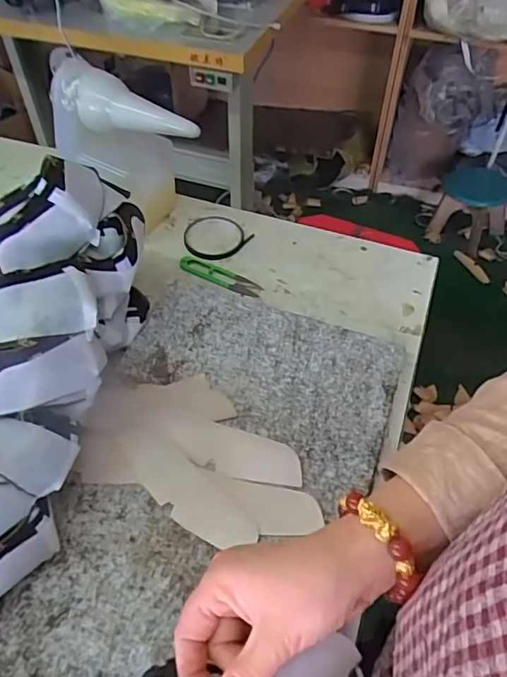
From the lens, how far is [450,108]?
5.541 feet

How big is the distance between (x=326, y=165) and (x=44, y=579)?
173.7 centimetres

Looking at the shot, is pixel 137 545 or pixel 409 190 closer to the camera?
pixel 137 545

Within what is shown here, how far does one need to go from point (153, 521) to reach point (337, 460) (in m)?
0.18

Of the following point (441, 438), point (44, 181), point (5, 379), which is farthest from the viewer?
point (44, 181)

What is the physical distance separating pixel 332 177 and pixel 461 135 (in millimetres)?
451

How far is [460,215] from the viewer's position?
1.81 meters

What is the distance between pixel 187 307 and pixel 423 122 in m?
1.42

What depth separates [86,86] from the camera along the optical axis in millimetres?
655

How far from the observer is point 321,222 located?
3.948ft

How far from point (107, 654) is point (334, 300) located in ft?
1.53

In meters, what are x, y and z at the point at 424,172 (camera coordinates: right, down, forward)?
(0.613, -0.598, 1.926)

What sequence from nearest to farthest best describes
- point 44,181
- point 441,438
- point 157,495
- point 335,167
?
point 441,438 < point 44,181 < point 157,495 < point 335,167

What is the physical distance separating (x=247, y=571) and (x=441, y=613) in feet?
0.35

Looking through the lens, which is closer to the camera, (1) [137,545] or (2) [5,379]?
(2) [5,379]

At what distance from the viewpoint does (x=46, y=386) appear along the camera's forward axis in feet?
1.36

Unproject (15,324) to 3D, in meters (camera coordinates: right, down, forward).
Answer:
(-0.175, -0.011, 0.394)

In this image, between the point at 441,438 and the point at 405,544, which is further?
the point at 441,438

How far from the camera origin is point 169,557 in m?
0.47

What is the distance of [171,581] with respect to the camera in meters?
0.46

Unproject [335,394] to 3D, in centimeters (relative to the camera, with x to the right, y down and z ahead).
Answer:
(8.8, 6.1, 58.0)

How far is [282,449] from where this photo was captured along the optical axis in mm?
535

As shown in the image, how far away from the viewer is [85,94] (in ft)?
2.15
